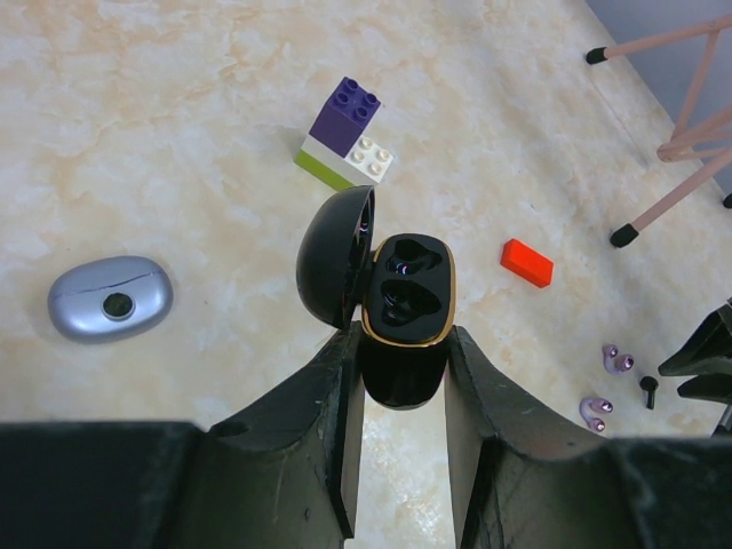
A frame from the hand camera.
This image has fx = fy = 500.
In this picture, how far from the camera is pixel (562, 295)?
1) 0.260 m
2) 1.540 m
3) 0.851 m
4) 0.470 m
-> 4)
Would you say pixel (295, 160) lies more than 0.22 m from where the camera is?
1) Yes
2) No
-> 1)
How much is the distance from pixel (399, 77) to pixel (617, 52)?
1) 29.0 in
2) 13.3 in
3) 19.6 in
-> 2)
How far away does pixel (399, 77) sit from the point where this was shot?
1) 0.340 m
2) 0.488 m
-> 2)
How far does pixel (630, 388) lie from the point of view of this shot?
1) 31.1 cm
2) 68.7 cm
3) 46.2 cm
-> 3)
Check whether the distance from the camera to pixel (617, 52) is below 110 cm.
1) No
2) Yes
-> 2)
